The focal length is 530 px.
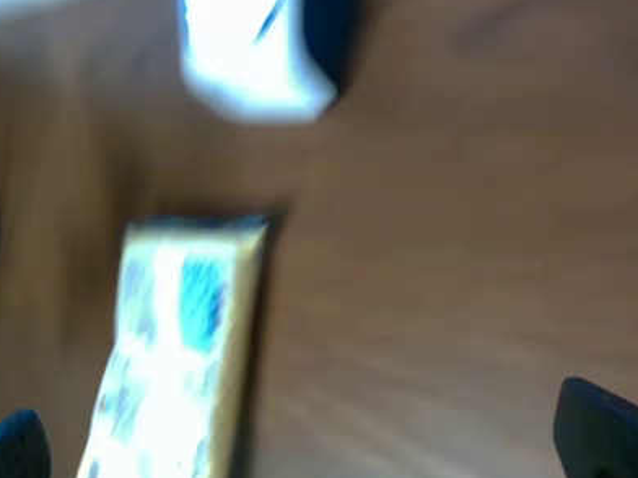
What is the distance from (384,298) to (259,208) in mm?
113

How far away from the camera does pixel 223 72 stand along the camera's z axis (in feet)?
1.014

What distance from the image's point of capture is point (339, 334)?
1.021 ft

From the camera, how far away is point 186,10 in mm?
324

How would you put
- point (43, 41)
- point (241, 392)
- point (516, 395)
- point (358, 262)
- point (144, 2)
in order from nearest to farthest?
point (516, 395)
point (358, 262)
point (241, 392)
point (144, 2)
point (43, 41)

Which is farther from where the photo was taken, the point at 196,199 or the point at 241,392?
the point at 196,199

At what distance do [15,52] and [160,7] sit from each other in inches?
11.10

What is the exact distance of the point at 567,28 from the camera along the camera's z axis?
27.0 cm

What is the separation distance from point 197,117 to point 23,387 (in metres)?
0.319

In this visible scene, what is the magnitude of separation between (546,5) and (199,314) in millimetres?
259

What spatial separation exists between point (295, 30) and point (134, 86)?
0.234 metres

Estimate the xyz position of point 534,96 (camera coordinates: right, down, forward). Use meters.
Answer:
(0.108, -0.071, 0.273)

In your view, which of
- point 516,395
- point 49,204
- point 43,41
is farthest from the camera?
point 43,41

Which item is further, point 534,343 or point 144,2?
point 144,2

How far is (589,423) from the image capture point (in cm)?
8.9

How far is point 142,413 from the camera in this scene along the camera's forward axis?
1.106 feet

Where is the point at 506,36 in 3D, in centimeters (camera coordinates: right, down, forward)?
(9.8, -10.7, 28.6)

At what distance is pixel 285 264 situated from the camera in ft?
1.119

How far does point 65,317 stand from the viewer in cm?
47.2

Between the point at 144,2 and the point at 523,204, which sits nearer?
the point at 523,204

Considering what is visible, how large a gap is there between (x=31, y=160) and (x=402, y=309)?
0.465 m

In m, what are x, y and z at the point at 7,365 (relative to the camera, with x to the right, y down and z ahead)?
(-0.320, 0.129, 0.516)

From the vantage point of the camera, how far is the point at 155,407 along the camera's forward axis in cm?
33.3
